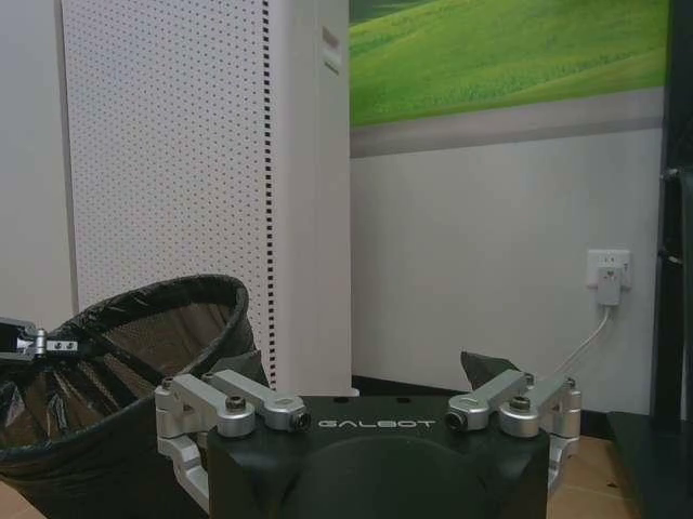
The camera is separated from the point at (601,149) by 927 mm.
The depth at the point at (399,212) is 1148 mm.
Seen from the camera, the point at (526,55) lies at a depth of 977 mm.
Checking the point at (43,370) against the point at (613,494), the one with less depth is the point at (43,370).
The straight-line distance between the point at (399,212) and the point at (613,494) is 762 mm.
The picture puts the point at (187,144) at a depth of 760 mm.
